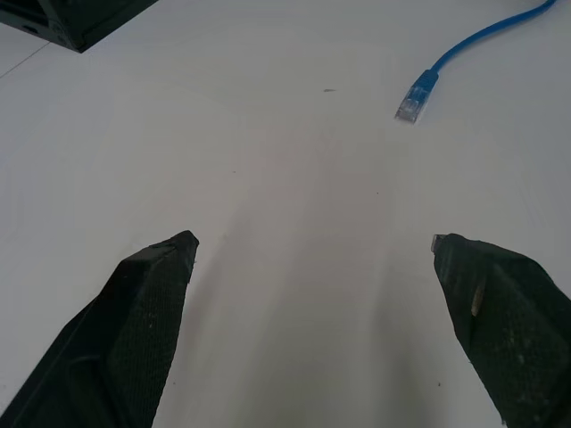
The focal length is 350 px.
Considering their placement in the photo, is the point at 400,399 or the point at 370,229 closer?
the point at 400,399

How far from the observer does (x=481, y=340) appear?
7.7cm

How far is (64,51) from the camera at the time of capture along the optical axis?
263 mm

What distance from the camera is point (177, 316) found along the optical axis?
88 millimetres

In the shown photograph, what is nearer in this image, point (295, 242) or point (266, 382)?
point (266, 382)

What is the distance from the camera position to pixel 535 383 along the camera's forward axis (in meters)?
0.061

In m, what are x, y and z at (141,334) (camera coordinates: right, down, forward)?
(-0.028, 0.023, 0.067)

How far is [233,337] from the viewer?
14.0 centimetres

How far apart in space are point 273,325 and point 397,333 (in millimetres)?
48

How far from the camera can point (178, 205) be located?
17.7 cm

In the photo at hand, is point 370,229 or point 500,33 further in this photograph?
point 500,33

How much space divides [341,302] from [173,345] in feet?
0.257

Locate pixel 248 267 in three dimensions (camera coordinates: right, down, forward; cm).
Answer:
(-1.6, 2.3, 15.7)

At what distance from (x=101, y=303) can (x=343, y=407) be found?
95 mm

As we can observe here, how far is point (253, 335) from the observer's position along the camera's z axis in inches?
5.51

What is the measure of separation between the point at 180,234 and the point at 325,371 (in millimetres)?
75

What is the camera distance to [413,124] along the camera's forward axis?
0.638 ft

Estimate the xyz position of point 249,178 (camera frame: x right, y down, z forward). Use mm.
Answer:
(-19, -19, 183)

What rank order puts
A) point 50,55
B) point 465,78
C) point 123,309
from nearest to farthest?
point 123,309 → point 465,78 → point 50,55

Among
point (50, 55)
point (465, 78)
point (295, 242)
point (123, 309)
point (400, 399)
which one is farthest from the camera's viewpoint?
point (50, 55)

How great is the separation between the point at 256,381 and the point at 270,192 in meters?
0.088

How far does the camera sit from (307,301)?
5.77 inches

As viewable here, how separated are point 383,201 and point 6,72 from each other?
28.1cm
